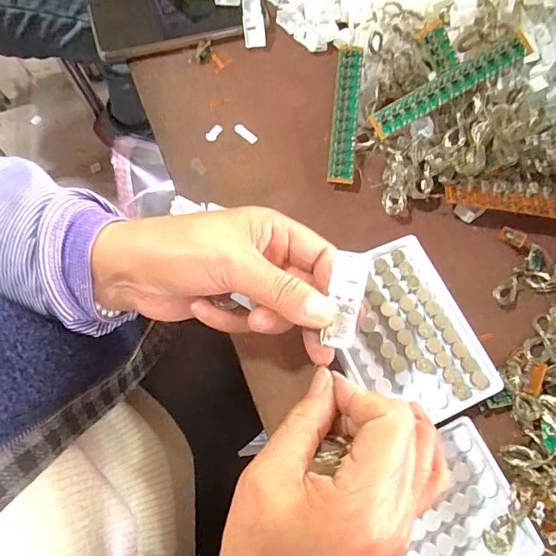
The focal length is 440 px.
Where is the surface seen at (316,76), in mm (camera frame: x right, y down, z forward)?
(37, -194, 420)

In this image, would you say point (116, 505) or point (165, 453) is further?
point (165, 453)

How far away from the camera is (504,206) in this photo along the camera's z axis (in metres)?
0.355

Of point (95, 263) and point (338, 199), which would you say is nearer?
point (95, 263)

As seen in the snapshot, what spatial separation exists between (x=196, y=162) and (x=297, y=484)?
0.275 meters

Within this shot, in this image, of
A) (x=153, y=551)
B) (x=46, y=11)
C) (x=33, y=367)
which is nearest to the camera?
(x=33, y=367)

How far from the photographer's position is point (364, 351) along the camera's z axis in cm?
31.2

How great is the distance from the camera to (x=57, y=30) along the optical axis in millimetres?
713

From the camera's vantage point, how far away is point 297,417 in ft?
0.725

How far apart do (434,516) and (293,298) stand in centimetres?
18.9

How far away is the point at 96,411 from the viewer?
0.303 meters

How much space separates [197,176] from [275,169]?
0.068m

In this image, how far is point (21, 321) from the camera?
23.3 cm

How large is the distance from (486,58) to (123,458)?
0.424 m

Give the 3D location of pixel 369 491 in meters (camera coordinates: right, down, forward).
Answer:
(0.038, 0.089, 0.182)

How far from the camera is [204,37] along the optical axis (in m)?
0.425

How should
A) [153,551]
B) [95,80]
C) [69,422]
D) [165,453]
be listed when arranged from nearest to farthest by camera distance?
[69,422]
[153,551]
[165,453]
[95,80]

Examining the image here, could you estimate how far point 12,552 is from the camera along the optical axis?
218 mm

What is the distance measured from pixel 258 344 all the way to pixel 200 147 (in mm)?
184

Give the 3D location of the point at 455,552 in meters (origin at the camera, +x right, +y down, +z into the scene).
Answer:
(0.117, 0.180, 0.287)

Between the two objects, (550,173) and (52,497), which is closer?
(52,497)

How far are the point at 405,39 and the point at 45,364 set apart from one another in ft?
1.255

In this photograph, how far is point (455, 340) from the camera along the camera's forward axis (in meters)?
0.317
